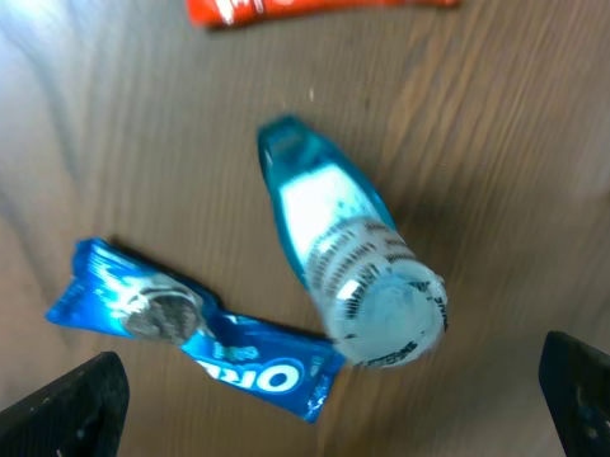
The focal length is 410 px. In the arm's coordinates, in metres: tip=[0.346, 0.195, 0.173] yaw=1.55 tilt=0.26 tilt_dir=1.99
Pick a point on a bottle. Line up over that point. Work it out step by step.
Bottle: pixel (376, 291)
Where the gripper would land: (255, 195)
Error right in the image: about 0.015 m
Error up in the image: about 0.016 m (measured in the arm's xy plane; from this camera angle, the point appears below the landing spot)
Image right, in the arm's axes = (cos(yaw), sin(yaw)) = (cos(1.55), sin(1.55)) = (0.021, 1.000)
Image up, in the arm's axes = (-sin(yaw), cos(yaw)) = (-1.000, 0.021)
Move = error right * image right + error up * image up = 0.015 * (0.021, 1.000) + 0.016 * (-1.000, 0.021) = (-0.016, 0.015) m
New position = tip + move = (0.346, 0.195) + (-0.016, 0.015) = (0.330, 0.210) m
Length of the move = sqrt((-0.016)^2 + 0.015^2) = 0.022 m
Lined up before moving (within 0.02 m)? 0.022 >= 0.02, so no
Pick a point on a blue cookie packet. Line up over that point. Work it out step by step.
Blue cookie packet: pixel (130, 300)
Where the gripper would land: (255, 195)
Error right in the image: about -0.076 m
Error up in the image: about -0.052 m
Image right, in the arm's axes = (cos(yaw), sin(yaw)) = (cos(1.55), sin(1.55)) = (0.021, 1.000)
Image up, in the arm's axes = (-sin(yaw), cos(yaw)) = (-1.000, 0.021)
Move = error right * image right + error up * image up = -0.076 * (0.021, 1.000) + (-0.052) * (-1.000, 0.021) = (0.050, -0.077) m
New position = tip + move = (0.346, 0.195) + (0.050, -0.077) = (0.396, 0.118) m
Length of the move = sqrt(0.050^2 + (-0.077)^2) = 0.092 m
Lined up before moving (within 0.02 m)? 0.092 >= 0.02, so no
